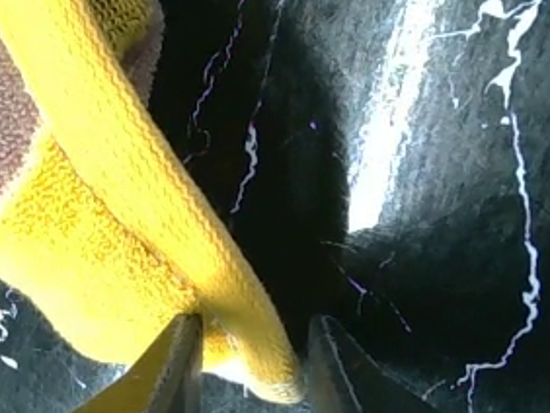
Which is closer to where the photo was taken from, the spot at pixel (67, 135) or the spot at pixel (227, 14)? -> spot at pixel (67, 135)
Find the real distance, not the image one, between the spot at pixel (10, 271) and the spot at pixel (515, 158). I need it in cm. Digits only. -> 9.2
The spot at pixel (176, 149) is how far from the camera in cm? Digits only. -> 16.1
